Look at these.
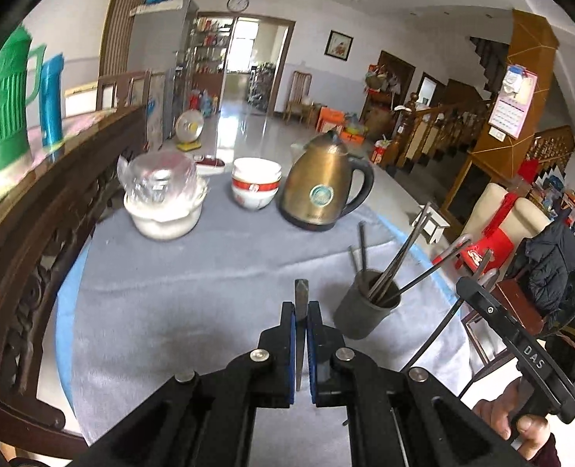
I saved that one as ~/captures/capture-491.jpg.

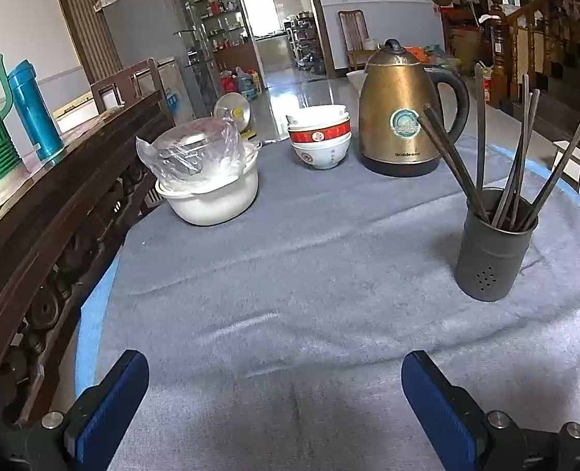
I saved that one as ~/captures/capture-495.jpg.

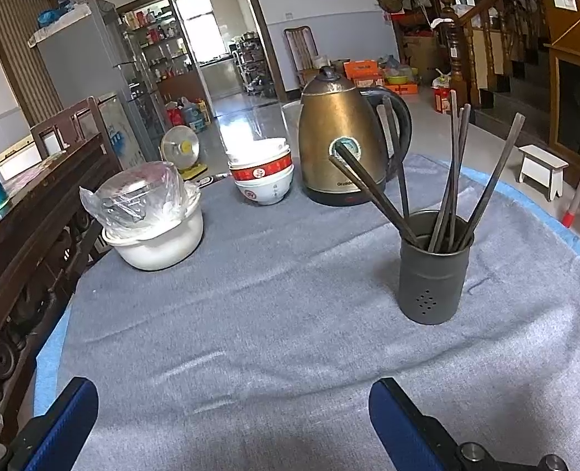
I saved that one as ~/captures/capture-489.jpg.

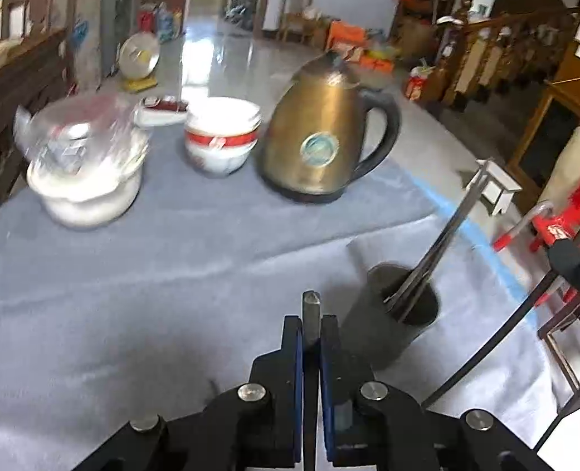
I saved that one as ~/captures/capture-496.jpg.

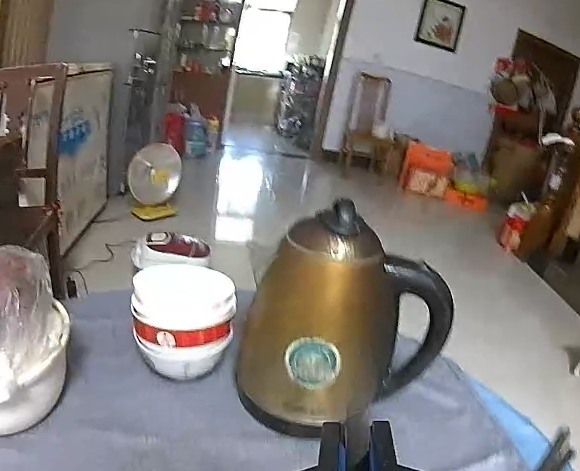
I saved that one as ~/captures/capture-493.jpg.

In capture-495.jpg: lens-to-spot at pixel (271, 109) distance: 11 feet
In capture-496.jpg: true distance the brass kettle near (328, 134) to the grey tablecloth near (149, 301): 1 foot
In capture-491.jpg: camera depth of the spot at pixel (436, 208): 7 feet
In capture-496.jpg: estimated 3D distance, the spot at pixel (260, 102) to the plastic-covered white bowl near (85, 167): 7 feet
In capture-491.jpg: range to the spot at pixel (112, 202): 2 feet
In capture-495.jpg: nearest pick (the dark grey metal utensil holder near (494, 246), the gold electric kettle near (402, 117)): the dark grey metal utensil holder
